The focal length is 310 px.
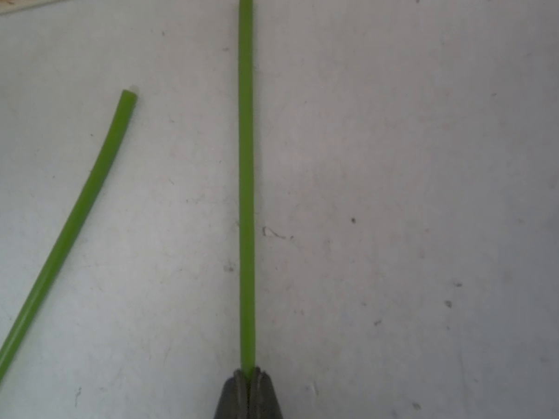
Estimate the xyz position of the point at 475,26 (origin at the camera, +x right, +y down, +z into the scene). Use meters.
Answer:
(0.059, -0.052, 0.103)

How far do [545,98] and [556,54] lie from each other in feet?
0.04

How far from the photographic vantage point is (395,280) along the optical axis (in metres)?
0.10

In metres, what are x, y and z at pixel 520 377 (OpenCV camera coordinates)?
(0.066, 0.044, 0.093)

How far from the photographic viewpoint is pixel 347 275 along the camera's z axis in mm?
99

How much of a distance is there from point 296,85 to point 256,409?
0.09 metres

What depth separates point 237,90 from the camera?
10.8 centimetres

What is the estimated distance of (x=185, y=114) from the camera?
0.356 feet

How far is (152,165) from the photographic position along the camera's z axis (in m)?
0.11

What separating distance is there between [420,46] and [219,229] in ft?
0.28

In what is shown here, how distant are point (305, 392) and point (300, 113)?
0.08m

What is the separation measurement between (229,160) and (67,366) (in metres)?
0.09

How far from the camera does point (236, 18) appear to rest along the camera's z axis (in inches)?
4.34

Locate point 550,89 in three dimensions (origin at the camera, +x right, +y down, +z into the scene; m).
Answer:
(0.078, -0.032, 0.100)

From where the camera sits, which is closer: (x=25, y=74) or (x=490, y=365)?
(x=490, y=365)

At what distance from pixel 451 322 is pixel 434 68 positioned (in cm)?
7.2

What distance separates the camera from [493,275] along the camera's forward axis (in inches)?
3.78

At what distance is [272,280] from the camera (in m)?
0.10

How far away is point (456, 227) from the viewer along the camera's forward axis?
98 mm

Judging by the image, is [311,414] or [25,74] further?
[25,74]
